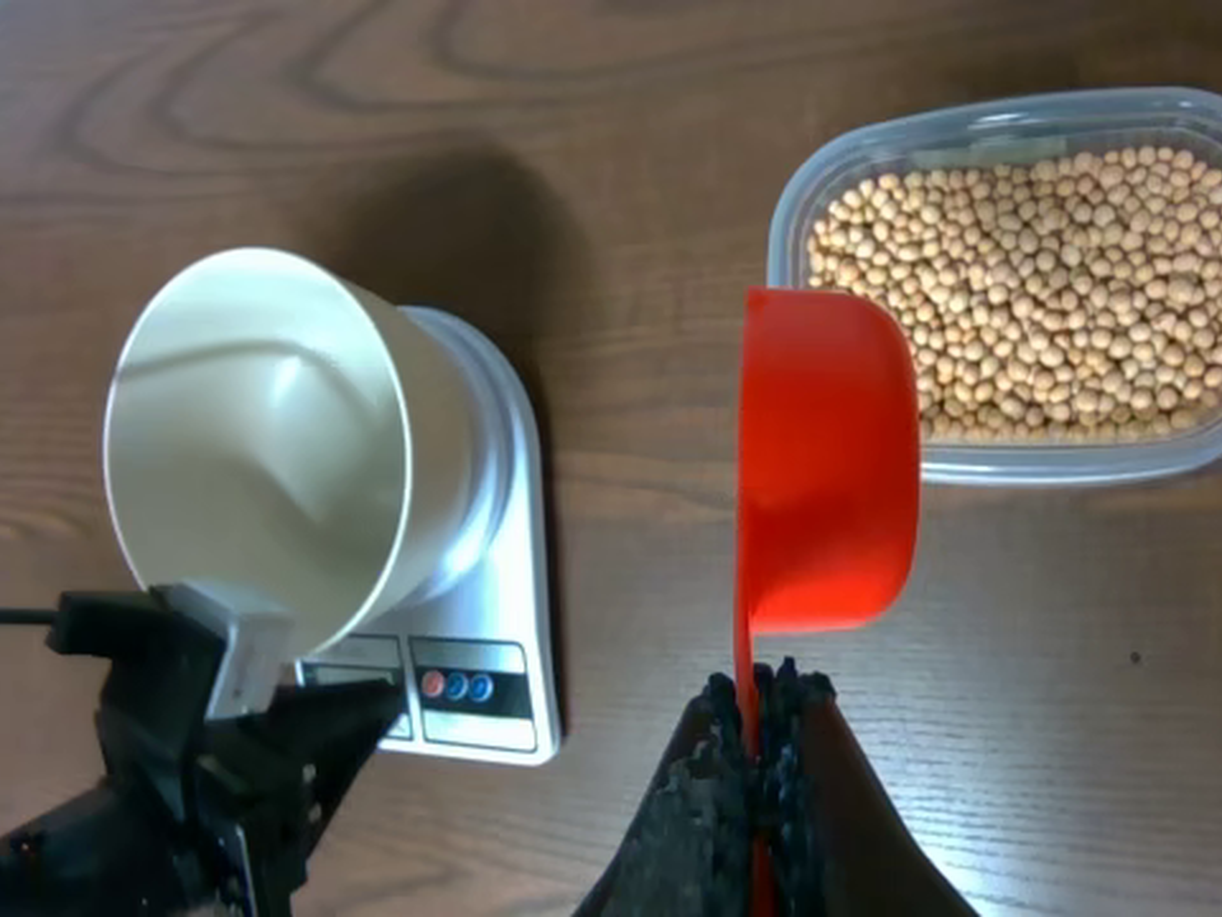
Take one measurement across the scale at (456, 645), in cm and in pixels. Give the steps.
True size: about 19.6 cm
Edge pixels: (413, 753), (521, 383)
Apparent size = sqrt((521 - 413)^2 + (753 - 383)^2) = 385 px
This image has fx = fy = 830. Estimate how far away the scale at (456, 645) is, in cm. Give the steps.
Distance = focal length * true size / apparent size = 830 * 19.6 / 385 = 42.3 cm
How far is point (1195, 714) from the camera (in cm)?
30.9
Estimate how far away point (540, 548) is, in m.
0.388
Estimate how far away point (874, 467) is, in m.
0.104
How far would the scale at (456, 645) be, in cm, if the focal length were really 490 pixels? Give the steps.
Distance = focal length * true size / apparent size = 490 * 19.6 / 385 = 24.9 cm
